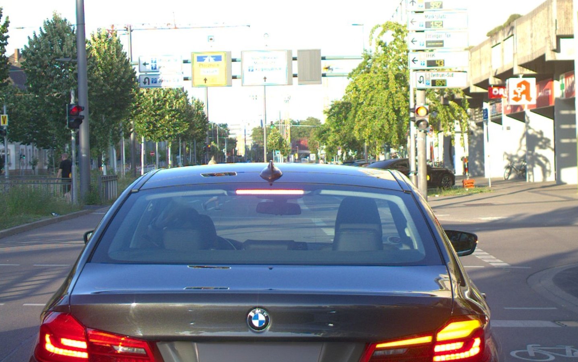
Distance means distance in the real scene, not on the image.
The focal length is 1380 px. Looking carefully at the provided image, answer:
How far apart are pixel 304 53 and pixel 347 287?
232ft

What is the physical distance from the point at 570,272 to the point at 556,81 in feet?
135

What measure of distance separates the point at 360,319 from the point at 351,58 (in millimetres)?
71095

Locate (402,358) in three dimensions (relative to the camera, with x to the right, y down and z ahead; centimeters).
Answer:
(37, 57, 454)

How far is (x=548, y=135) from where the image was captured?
6265 centimetres

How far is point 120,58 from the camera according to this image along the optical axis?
61792 mm

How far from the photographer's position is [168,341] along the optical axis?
15.0ft

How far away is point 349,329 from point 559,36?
4573 centimetres

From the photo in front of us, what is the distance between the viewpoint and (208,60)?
75.0 metres

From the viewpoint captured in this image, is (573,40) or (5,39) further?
(573,40)

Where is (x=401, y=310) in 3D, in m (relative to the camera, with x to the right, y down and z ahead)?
(0.37, 0.42, 4.51)

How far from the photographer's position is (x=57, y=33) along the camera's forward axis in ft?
170

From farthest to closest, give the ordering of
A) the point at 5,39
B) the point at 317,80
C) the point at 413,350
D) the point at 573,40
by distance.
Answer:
the point at 317,80 > the point at 573,40 > the point at 5,39 > the point at 413,350

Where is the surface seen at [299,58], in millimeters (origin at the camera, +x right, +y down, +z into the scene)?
(578, -6550, 74653)

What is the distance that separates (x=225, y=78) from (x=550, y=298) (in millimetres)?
60635

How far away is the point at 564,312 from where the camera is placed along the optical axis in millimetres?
13829

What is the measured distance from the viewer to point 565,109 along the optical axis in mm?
62666

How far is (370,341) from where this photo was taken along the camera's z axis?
4.51 meters

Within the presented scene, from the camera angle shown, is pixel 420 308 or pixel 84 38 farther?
pixel 84 38

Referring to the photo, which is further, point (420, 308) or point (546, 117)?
point (546, 117)

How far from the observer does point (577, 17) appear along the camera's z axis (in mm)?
47608

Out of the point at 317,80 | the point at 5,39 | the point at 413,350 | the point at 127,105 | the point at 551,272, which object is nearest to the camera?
the point at 413,350

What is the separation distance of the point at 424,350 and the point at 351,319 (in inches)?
10.8
